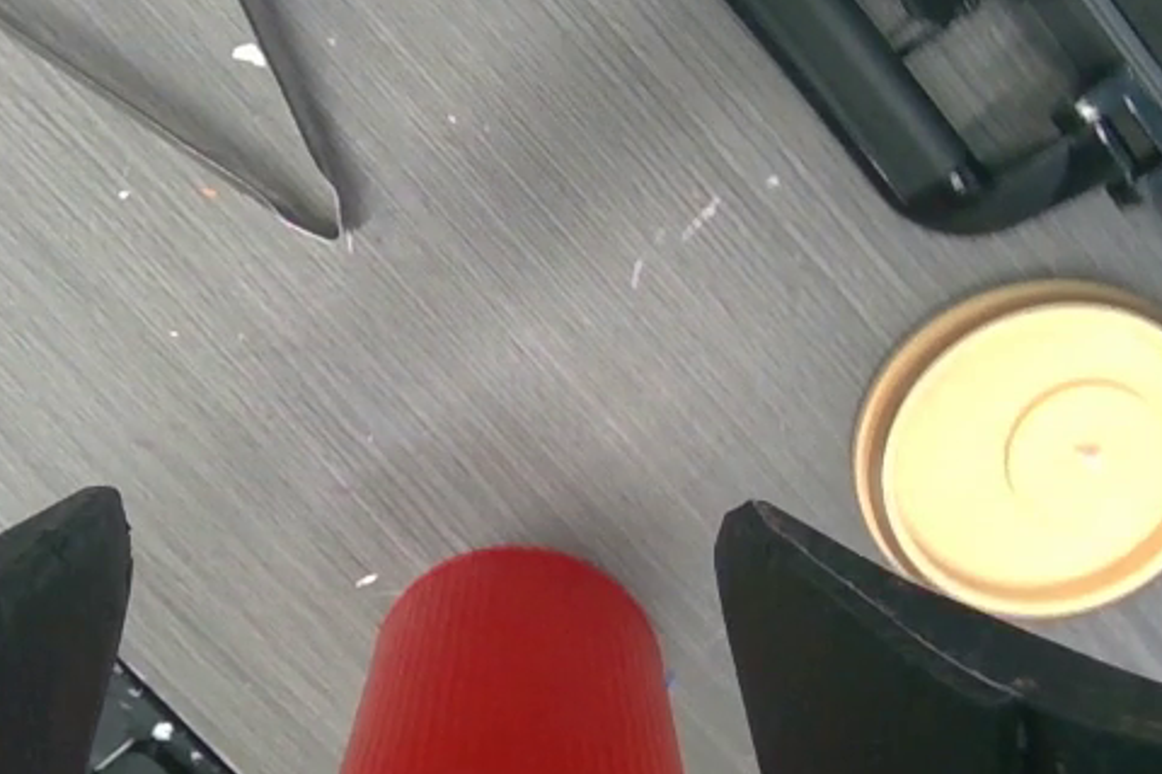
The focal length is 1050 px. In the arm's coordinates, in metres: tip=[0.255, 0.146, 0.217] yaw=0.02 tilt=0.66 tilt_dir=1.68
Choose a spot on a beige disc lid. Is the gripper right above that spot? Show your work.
Beige disc lid: at (1039, 441)
Where the gripper would land: (472, 312)
Offset right in the picture ≈ 0.183 m
Offset up in the picture ≈ -0.038 m
Picture right, in the arm's axes = (cos(yaw), sin(yaw)) = (cos(0.02), sin(0.02)) = (1.000, 0.020)
Picture up, in the arm's axes = (-sin(yaw), cos(yaw)) = (-0.020, 1.000)
Move = offset right * picture right + offset up * picture up = 0.183 * (1.000, 0.020) + (-0.038) * (-0.020, 1.000) = (0.184, -0.034) m
Target = tip + move = (0.255, 0.146) + (0.184, -0.034) = (0.439, 0.112) m
Distance to move = sqrt(0.184^2 + (-0.034)^2) = 0.187 m
Lined up (within 0.02 m)? 0.187 >= 0.02, so no
